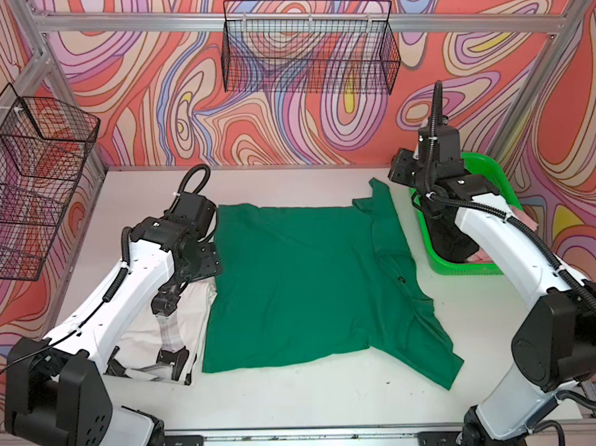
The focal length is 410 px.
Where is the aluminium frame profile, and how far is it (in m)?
(41, 44), 0.938 m
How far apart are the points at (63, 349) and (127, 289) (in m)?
0.095
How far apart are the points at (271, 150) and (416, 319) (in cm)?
63.8
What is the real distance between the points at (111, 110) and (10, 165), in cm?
36.6
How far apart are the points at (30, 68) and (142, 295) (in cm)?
69.1
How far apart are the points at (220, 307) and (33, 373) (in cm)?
51.2
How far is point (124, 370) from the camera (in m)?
0.822
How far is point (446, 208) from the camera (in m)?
0.632
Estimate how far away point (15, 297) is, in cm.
87.1
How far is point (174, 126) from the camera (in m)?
1.172
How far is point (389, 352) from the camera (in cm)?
86.3
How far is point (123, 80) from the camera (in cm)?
105.5
